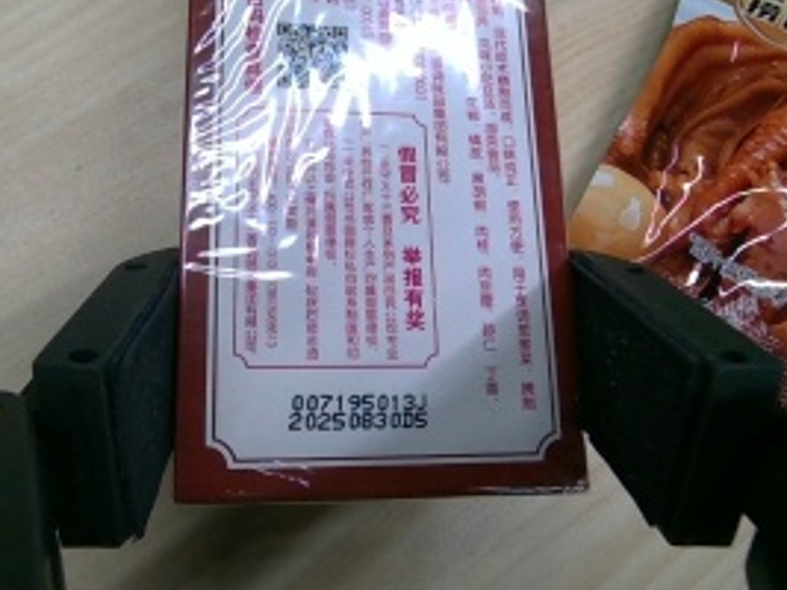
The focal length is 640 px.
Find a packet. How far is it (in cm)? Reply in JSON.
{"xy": [375, 320], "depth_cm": 8.4}
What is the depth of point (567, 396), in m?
0.085
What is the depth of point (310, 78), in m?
0.091
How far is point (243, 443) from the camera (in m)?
0.080
